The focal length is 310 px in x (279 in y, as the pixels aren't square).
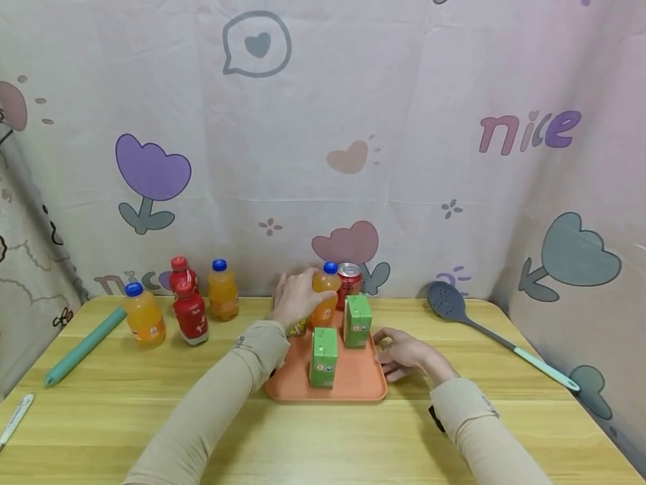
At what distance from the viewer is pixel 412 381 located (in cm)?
60.3

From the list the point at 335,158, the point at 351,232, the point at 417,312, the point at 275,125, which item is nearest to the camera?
the point at 275,125

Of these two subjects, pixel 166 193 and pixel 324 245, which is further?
pixel 324 245

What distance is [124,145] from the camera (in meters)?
0.53

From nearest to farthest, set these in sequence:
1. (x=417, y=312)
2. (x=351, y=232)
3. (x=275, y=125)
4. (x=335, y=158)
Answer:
1. (x=275, y=125)
2. (x=335, y=158)
3. (x=351, y=232)
4. (x=417, y=312)

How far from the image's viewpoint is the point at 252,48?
1.475 ft

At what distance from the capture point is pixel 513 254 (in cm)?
76.4

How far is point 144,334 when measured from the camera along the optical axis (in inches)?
22.49

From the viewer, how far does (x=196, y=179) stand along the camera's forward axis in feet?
1.88

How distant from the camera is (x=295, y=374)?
58.1cm

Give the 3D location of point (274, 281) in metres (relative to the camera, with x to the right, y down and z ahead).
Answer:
(-0.119, 0.106, 0.758)

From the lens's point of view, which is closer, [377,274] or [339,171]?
[339,171]

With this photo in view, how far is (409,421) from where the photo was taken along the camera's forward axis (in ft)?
1.74

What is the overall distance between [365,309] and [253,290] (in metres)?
0.30

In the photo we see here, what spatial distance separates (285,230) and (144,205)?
0.959 ft

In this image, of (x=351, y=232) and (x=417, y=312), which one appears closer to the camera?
(x=351, y=232)

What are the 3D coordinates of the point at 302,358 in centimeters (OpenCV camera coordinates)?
(-4.0, 25.3, 61.4)

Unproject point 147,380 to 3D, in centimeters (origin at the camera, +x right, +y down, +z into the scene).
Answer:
(-32.2, 28.3, 54.3)

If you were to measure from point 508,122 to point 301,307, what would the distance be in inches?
19.94

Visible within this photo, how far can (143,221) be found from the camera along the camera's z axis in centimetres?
61.9

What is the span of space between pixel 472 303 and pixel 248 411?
22.82 inches

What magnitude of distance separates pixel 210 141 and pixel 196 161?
50mm

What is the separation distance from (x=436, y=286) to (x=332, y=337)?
36.6 cm
